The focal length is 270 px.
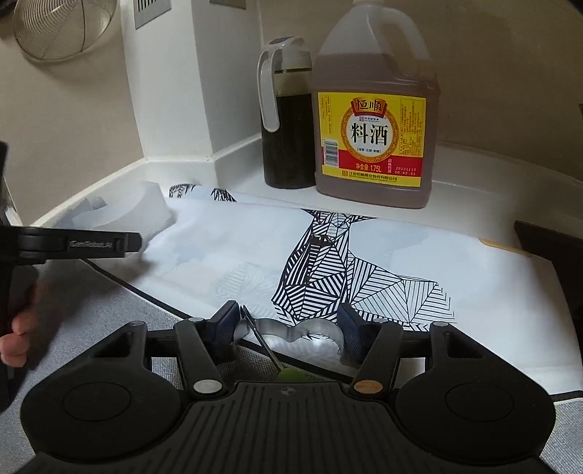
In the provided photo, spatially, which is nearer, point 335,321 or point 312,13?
point 335,321

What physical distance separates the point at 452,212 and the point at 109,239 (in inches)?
13.28

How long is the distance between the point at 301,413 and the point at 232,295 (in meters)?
0.140

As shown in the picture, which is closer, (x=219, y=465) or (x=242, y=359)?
(x=219, y=465)

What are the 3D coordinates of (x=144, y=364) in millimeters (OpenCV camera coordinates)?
(-41, 34, 65)

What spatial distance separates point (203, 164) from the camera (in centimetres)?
32.3

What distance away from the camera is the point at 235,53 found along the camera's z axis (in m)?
0.297

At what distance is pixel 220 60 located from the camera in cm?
28.2

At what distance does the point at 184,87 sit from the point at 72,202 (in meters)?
0.206

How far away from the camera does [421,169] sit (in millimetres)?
253

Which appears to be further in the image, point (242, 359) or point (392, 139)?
point (392, 139)

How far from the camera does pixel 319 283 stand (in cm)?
18.0

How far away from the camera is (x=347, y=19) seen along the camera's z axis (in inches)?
8.31

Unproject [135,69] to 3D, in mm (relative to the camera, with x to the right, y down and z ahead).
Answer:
(-219, -248, 284)

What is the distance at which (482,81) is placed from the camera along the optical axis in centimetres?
23.7

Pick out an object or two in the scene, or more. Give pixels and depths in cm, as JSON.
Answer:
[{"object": "big cooking-wine bottle", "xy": [375, 120], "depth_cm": 24.0}, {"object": "patterned mat", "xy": [364, 263], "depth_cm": 18.6}, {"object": "green ball", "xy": [290, 374], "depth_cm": 10.8}, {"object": "wavy metal strip", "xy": [306, 330], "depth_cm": 14.9}, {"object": "dark sauce jug", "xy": [288, 120], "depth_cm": 29.0}]

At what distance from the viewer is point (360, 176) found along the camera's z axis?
282 mm

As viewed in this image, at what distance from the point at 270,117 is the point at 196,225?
141 mm
